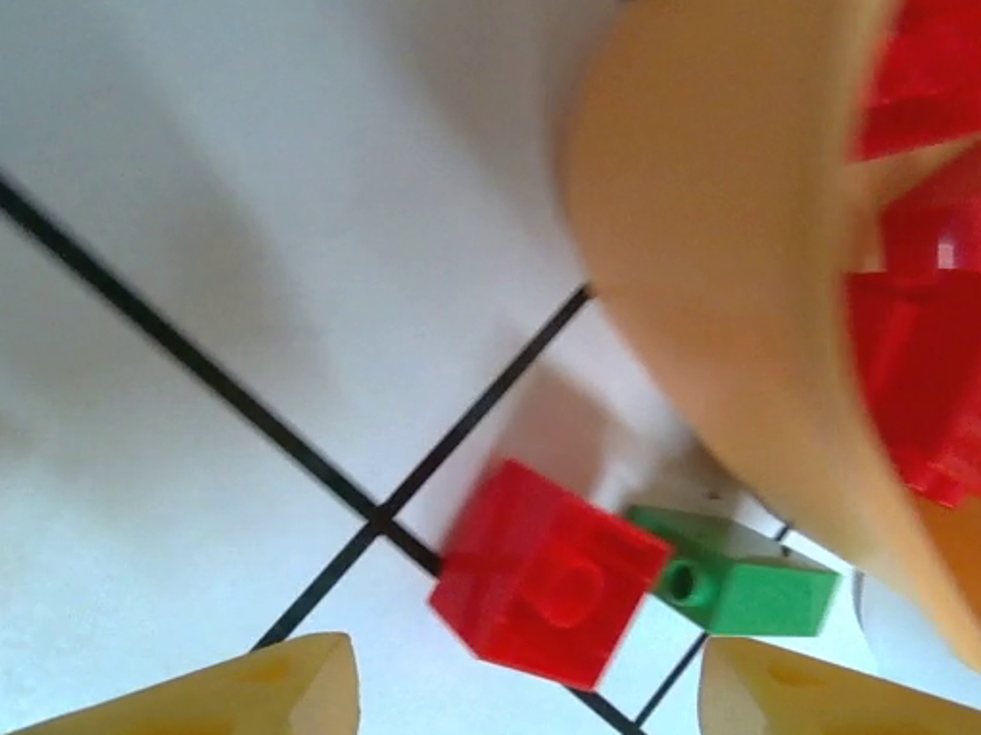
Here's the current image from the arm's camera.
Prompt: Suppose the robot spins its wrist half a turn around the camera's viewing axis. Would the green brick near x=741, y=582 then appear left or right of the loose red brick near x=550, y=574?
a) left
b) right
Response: a) left

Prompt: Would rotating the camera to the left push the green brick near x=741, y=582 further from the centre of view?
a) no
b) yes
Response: b) yes

